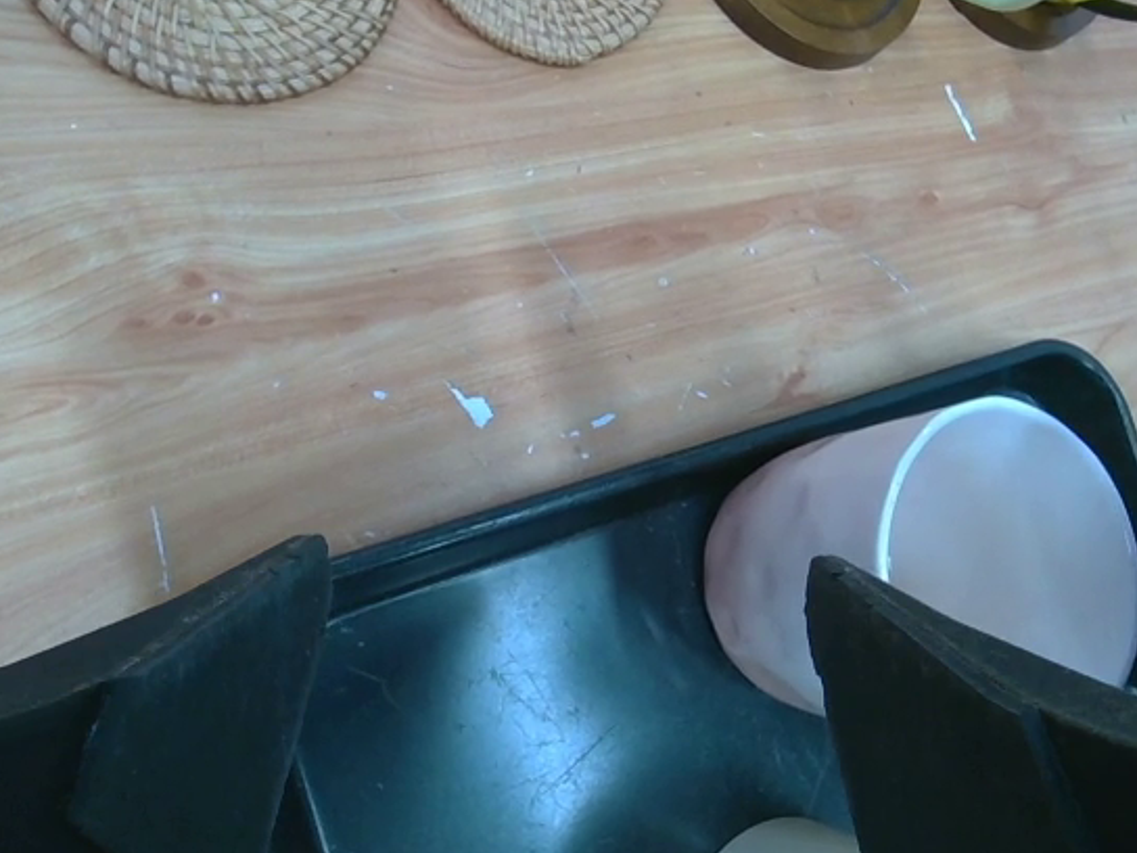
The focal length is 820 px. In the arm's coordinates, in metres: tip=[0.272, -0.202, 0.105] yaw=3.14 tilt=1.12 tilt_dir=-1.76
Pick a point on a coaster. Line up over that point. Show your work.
Coaster: at (195, 28)
Spot straight below the gripper: (452, 589)
Gap right in the image ≈ -0.083 m
Gap up in the image ≈ 0.151 m
Image right, in the arm's axes = (cos(yaw), sin(yaw)) = (cos(3.14), sin(3.14)) = (-1.000, 0.002)
Image up, in the arm's axes = (-sin(yaw), cos(yaw)) = (-0.002, -1.000)
Move = gap right × image right + gap up × image up = -0.083 × (-1.000, 0.002) + 0.151 × (-0.002, -1.000) = (0.083, -0.151) m
New position = tip + move = (0.272, -0.202) + (0.083, -0.151) = (0.355, -0.353) m
Length of the move = √(0.083² + (-0.151)²) = 0.172 m
Lined up before the move (within 0.02 m)? 0.172 ≥ 0.02, so no
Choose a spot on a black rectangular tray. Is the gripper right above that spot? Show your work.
Black rectangular tray: at (536, 749)
Spot straight below the gripper: (452, 589)
Gap right in the image ≈ 0.027 m
Gap up in the image ≈ -0.044 m
Image right, in the arm's axes = (cos(yaw), sin(yaw)) = (cos(3.14), sin(3.14)) = (-1.000, 0.002)
Image up, in the arm's axes = (-sin(yaw), cos(yaw)) = (-0.002, -1.000)
Move = gap right × image right + gap up × image up = 0.027 × (-1.000, 0.002) + (-0.044) × (-0.002, -1.000) = (-0.027, 0.044) m
New position = tip + move = (0.272, -0.202) + (-0.027, 0.044) = (0.245, -0.158) m
Length of the move = √((-0.027)² + 0.044²) = 0.052 m
Lined up (within 0.02 m)? 0.052 ≥ 0.02, so no
